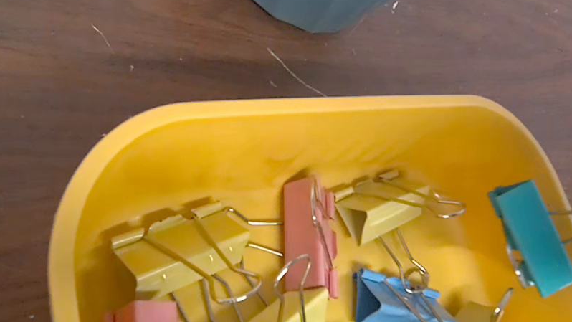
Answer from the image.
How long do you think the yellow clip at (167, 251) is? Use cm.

Maybe 5 cm.

